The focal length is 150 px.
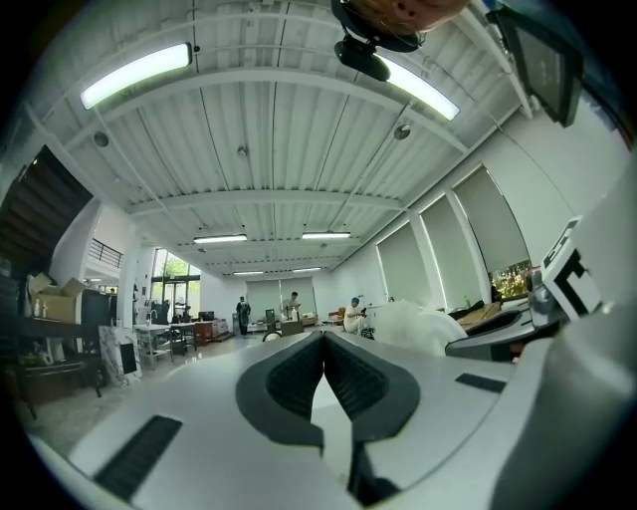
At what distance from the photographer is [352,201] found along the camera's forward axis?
2.70 metres

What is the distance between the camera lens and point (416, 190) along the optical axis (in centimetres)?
261.0

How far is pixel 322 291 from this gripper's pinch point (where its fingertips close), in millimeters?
6136

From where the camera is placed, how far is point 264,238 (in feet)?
13.11

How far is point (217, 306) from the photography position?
5.17 metres

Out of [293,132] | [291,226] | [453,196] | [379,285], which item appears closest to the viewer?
[293,132]

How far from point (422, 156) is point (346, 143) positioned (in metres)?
1.31

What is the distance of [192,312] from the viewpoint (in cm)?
479.8

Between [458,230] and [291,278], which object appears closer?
[458,230]

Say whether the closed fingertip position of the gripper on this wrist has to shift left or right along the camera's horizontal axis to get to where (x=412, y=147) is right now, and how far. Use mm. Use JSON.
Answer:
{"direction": "right", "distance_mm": 1349}

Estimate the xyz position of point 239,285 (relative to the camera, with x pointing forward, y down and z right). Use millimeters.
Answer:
(5570, 1181, -3329)

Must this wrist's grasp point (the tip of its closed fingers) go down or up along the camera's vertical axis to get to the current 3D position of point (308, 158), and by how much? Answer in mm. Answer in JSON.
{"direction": "up", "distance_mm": 1436}

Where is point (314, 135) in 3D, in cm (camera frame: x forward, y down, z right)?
(157.9, -150.2, -9.7)

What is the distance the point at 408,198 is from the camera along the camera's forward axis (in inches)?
111.88

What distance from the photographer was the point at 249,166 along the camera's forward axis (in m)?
1.84

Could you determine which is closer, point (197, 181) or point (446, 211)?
point (197, 181)

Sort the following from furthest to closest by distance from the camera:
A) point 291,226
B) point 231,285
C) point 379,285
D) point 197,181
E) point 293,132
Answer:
point 231,285
point 379,285
point 291,226
point 197,181
point 293,132

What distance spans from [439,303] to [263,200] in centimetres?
388.4

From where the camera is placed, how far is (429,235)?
2846mm

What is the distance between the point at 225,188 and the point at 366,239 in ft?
12.79

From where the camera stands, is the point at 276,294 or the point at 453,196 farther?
the point at 276,294

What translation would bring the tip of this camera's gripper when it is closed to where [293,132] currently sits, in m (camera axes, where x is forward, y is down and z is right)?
(1.390, -1.545, -0.354)

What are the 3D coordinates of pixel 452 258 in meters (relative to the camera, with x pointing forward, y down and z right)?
(2.374, 0.044, 2.529)

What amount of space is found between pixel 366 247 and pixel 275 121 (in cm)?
441.2

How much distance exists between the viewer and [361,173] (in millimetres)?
2291

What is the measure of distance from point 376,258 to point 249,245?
3825 mm

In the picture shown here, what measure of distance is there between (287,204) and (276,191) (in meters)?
0.46
